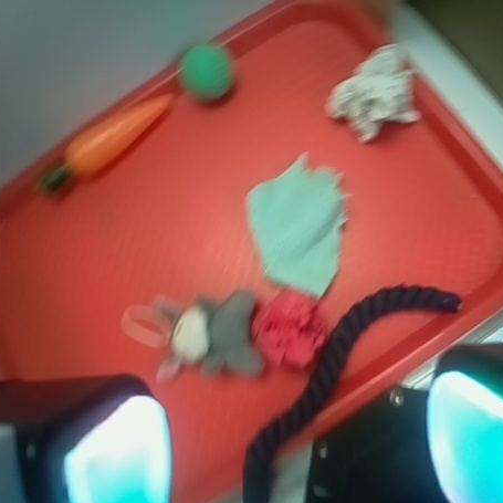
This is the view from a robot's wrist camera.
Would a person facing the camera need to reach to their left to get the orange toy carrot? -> no
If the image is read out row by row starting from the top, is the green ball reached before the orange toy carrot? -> yes
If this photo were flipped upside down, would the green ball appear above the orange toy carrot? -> no
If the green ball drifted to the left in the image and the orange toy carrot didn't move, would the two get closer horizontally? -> yes
